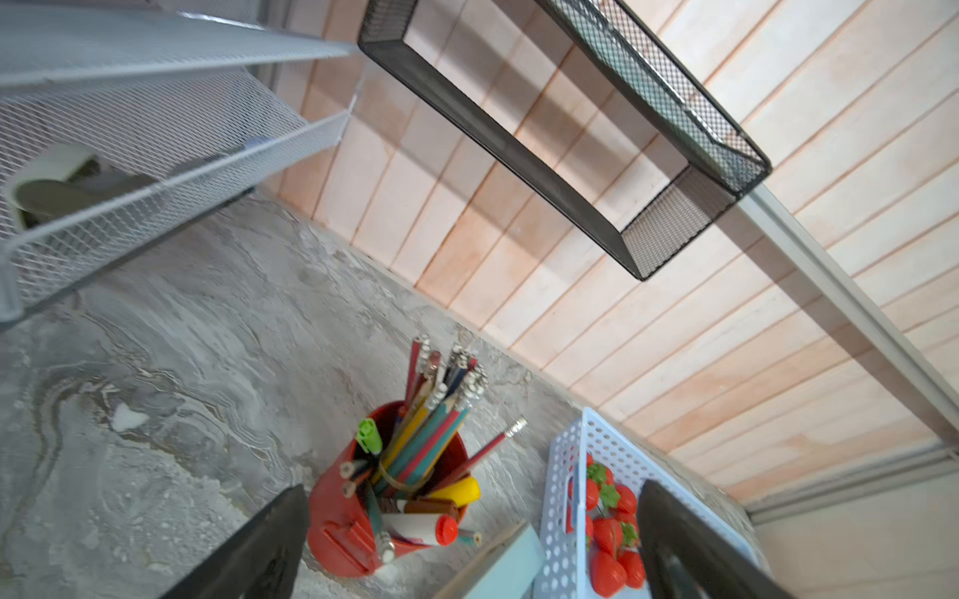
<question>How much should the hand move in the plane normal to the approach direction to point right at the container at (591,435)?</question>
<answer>16.2 cm to the right / 26.2 cm down</answer>
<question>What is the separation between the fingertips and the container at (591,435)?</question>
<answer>40.8 cm</answer>
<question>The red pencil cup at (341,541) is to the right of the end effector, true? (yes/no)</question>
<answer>no</answer>
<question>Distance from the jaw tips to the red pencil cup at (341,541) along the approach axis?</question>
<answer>7.3 cm</answer>
